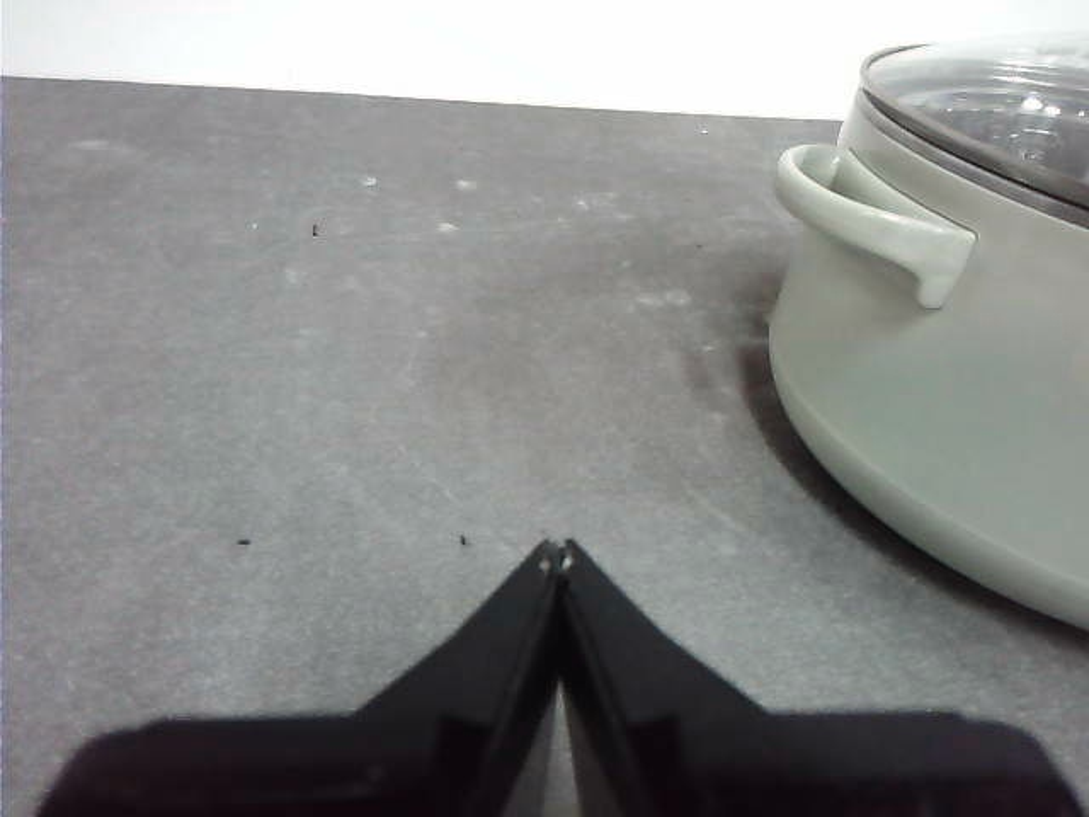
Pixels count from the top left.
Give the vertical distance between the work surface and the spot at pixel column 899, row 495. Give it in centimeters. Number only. 3.2
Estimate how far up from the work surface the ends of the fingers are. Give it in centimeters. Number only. 9.9
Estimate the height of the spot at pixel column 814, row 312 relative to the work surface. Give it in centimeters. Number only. 6.8
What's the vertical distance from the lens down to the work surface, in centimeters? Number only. 20.0
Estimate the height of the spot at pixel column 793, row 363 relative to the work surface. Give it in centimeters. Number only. 4.2
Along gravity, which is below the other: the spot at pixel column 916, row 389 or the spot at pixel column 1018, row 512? spot at pixel column 1018, row 512
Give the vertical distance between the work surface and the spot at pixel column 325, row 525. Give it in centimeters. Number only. 0.0
